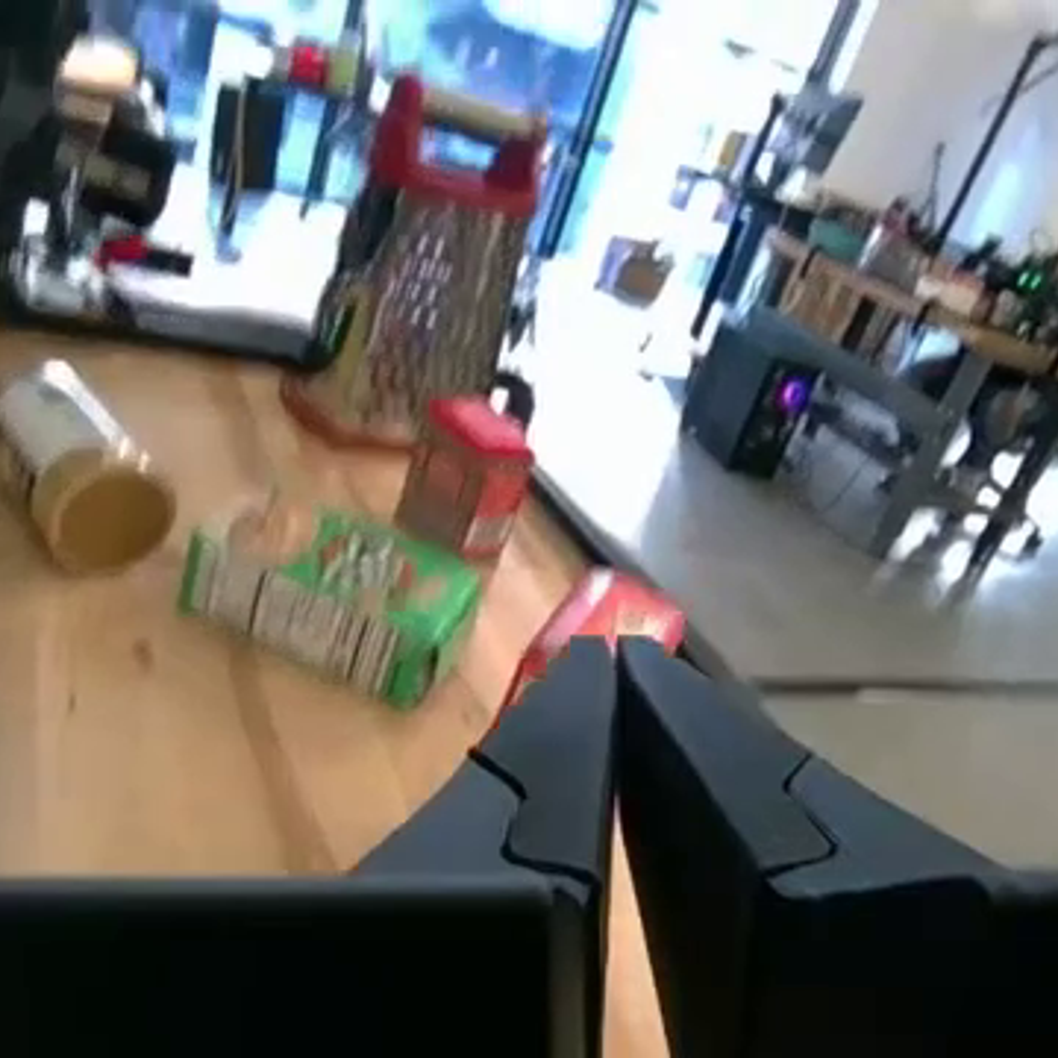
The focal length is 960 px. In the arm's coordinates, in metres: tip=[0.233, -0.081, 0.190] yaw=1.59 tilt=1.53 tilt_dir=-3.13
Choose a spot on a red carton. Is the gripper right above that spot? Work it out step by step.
Red carton: pixel (615, 606)
Spot straight below the gripper: below the image
Error right in the image ≈ 0.035 m
Error up in the image ≈ 0.180 m
Image right, in the arm's axes = (cos(yaw), sin(yaw)) = (cos(1.59), sin(1.59)) = (-0.019, 1.000)
Image up, in the arm's axes = (-sin(yaw), cos(yaw)) = (-1.000, -0.019)
Move = error right * image right + error up * image up = 0.035 * (-0.019, 1.000) + 0.180 * (-1.000, -0.019) = (-0.181, 0.032) m
Target = tip + move = (0.233, -0.081) + (-0.181, 0.032) = (0.052, -0.049) m
Length of the move = sqrt((-0.181)^2 + 0.032^2) = 0.184 m
Lined up (within 0.02 m)? 0.184 >= 0.02, so no
